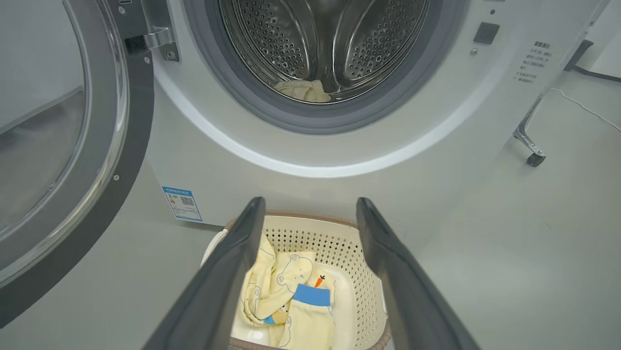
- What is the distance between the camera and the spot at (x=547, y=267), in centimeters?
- 56.9 centimeters.
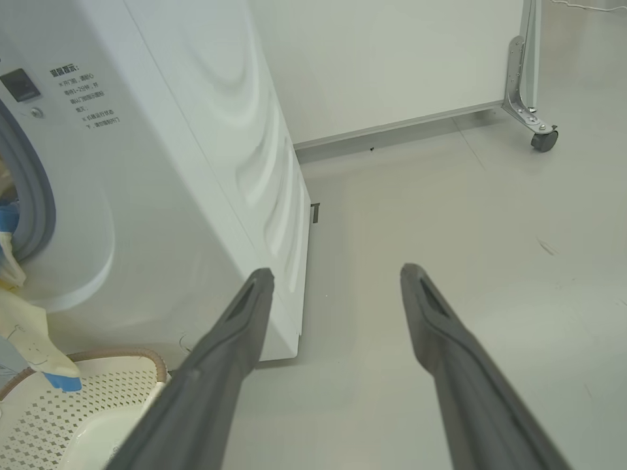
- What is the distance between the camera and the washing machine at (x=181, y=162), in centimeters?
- 29.4 centimeters.
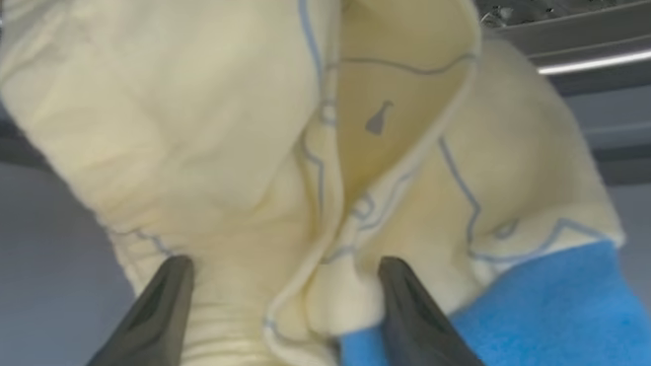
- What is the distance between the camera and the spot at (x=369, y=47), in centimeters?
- 11.9 centimeters.
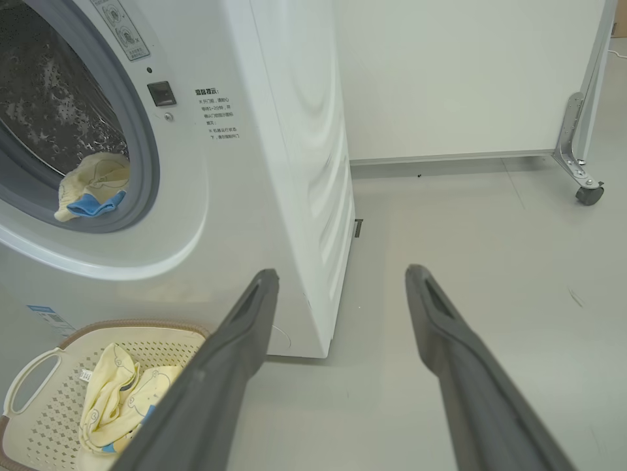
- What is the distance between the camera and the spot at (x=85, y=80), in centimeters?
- 52.0 centimeters.
